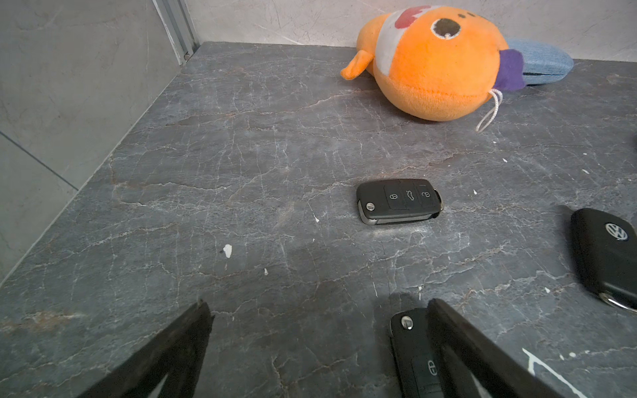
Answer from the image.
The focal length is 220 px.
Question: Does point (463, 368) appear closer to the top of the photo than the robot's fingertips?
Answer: no

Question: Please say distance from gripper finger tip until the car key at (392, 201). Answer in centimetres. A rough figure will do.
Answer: 11

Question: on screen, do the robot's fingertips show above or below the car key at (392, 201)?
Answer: below

